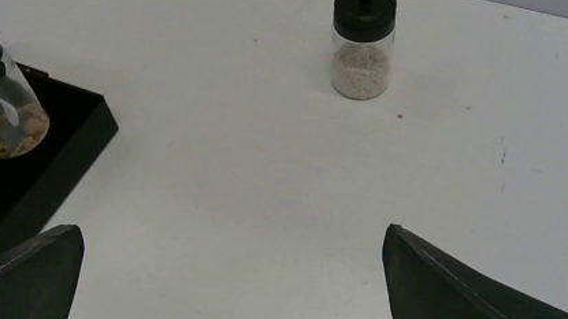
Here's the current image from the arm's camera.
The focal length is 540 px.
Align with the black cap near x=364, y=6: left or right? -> right
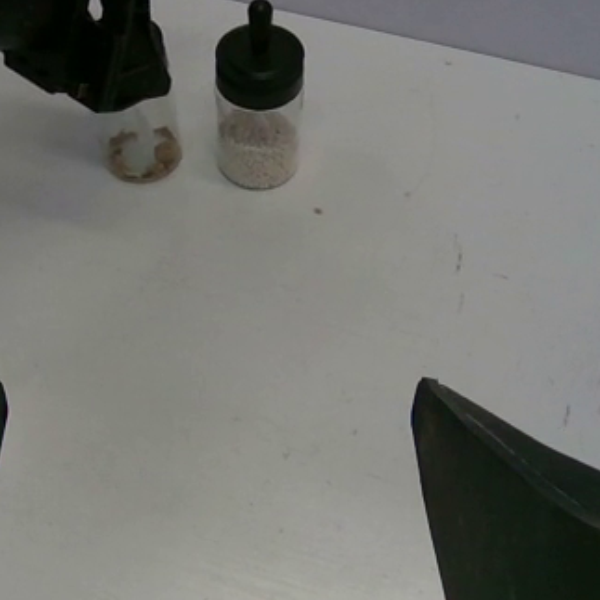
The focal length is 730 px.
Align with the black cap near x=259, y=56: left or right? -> right
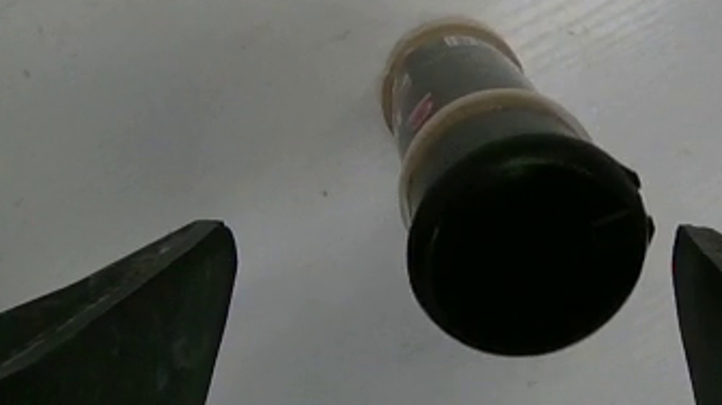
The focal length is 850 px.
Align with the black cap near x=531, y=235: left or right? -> right
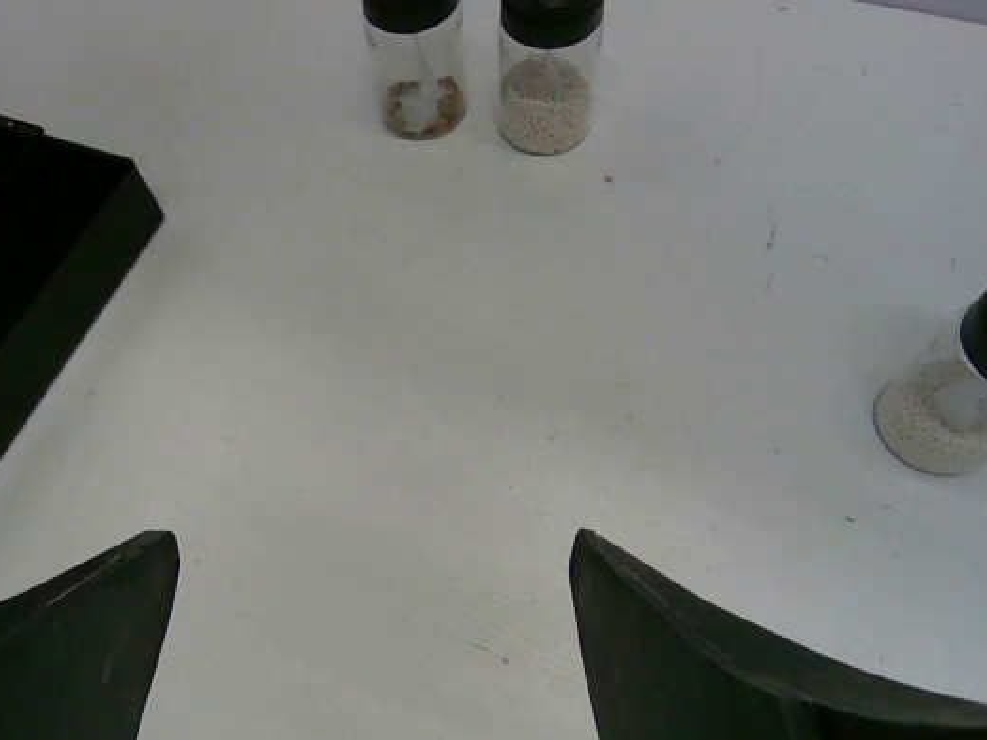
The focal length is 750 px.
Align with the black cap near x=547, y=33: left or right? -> right
